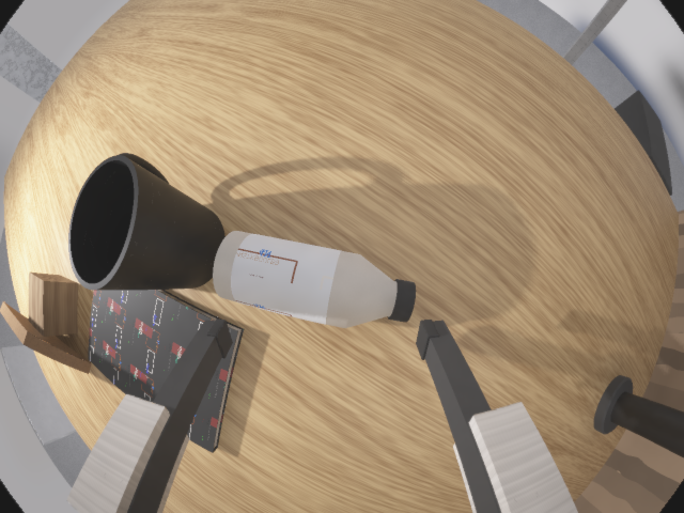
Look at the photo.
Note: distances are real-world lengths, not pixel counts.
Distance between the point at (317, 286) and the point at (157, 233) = 10.4 cm
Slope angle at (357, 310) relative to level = 38 degrees
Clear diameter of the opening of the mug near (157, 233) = 7.9 cm
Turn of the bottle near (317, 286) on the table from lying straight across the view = 11 degrees
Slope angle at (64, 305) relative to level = 90 degrees
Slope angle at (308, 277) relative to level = 8 degrees
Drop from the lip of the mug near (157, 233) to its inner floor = 11.1 cm
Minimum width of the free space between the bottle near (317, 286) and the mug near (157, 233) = 2.2 cm
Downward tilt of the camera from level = 83 degrees
